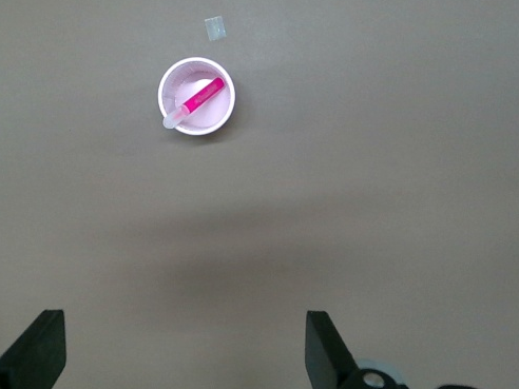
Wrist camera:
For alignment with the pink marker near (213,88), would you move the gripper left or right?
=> right
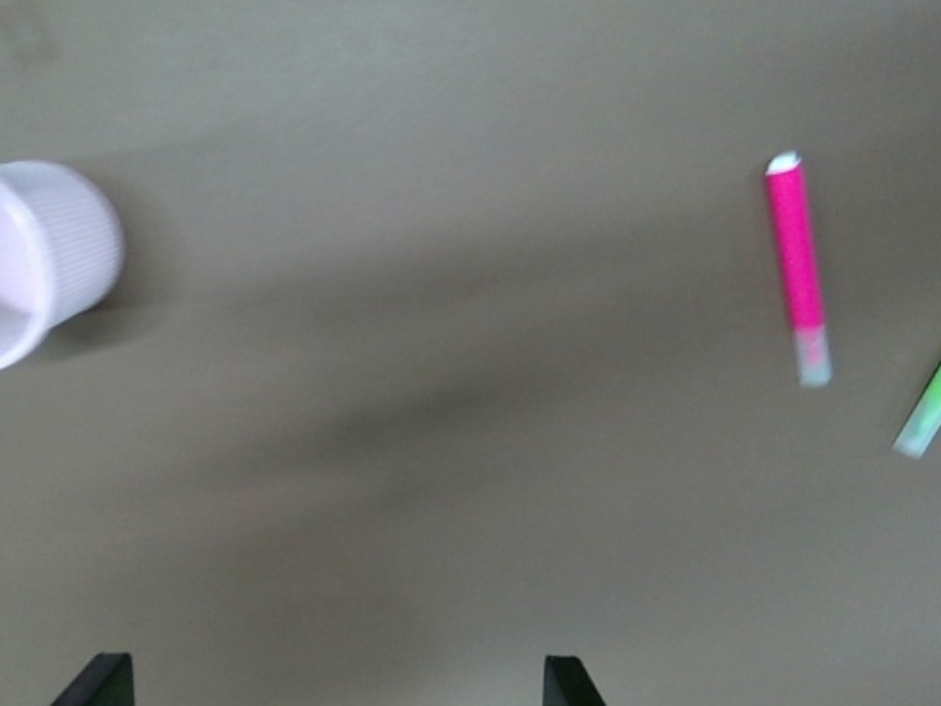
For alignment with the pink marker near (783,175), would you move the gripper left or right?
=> right
